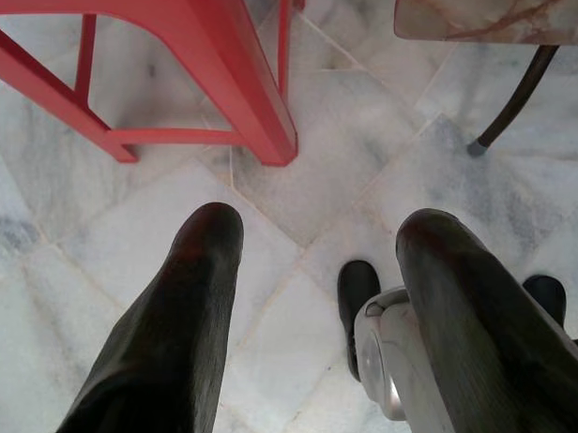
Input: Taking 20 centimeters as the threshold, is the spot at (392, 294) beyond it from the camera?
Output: Yes.
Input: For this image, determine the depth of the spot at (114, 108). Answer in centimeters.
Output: About 71.8 centimeters.
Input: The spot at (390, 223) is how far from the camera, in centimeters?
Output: About 65.2 centimeters.
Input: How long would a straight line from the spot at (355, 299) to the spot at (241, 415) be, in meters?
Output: About 0.278 meters.
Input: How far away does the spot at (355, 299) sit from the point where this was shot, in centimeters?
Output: About 61.1 centimeters.
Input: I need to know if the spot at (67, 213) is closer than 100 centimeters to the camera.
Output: Yes.
